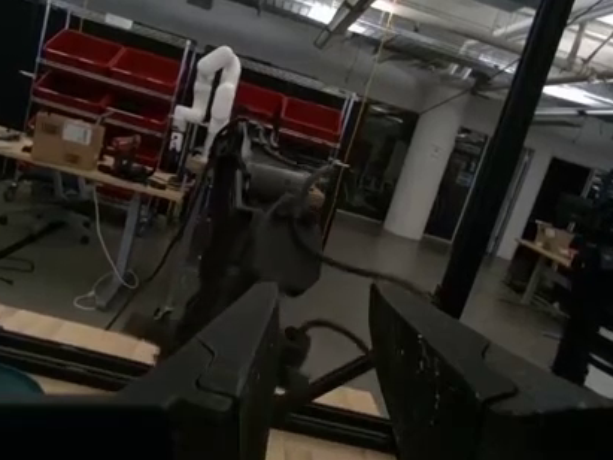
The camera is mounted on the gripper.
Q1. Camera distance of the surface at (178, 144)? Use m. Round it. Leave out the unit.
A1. 2.7

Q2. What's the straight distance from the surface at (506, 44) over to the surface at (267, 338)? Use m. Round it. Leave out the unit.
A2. 5.4

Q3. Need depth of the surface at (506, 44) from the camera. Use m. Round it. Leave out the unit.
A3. 4.8

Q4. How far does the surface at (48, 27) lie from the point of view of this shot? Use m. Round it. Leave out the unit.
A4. 4.2

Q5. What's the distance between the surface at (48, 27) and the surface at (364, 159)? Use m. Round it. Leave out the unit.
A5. 3.5

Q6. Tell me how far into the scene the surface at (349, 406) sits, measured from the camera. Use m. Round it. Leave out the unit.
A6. 0.9

